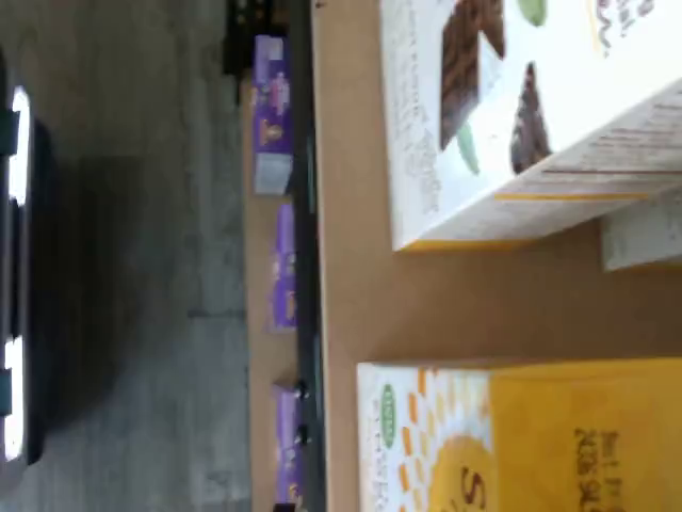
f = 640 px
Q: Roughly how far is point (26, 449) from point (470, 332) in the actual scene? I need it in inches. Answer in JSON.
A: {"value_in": 23.7}
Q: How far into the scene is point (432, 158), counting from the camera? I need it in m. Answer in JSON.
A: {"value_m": 0.211}
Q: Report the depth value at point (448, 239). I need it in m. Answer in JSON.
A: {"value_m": 0.240}
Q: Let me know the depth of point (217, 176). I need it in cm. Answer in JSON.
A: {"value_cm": 101.8}
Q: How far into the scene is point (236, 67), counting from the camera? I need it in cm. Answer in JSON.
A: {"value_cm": 99.0}
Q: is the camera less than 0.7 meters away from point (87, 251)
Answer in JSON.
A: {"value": false}
